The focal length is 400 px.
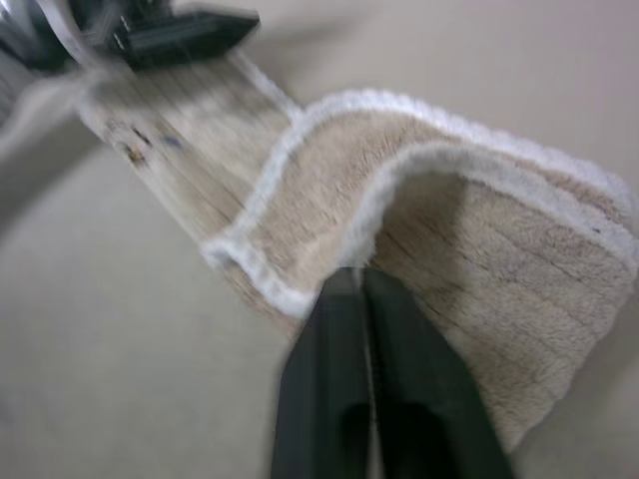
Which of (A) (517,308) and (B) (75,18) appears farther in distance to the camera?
(B) (75,18)

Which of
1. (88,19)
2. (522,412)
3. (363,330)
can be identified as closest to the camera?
(363,330)

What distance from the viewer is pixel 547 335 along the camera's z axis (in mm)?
99

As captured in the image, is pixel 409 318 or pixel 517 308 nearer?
pixel 409 318

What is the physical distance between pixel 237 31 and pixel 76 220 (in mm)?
157

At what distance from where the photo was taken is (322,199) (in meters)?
0.140

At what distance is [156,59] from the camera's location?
21.2 centimetres

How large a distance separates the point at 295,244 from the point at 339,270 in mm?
49

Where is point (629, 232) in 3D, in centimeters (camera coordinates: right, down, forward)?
(8.4, -0.2, 10.4)

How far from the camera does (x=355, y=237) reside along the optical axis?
94 mm

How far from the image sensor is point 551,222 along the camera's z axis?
0.345 ft

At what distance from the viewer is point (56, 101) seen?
33.1 centimetres

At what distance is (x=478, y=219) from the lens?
11.0 cm

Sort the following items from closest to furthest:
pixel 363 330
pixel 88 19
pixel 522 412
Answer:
1. pixel 363 330
2. pixel 522 412
3. pixel 88 19

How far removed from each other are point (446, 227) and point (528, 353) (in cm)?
3.9

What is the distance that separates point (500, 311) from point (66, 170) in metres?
0.296

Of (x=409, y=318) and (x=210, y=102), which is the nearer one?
(x=409, y=318)

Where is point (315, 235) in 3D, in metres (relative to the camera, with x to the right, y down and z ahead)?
(0.000, -0.001, 0.132)

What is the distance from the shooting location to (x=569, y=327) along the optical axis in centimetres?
9.9

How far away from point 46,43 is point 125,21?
5.9 cm

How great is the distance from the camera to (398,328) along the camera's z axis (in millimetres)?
68

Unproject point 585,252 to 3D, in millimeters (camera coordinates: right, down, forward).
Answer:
(71, 4, 102)
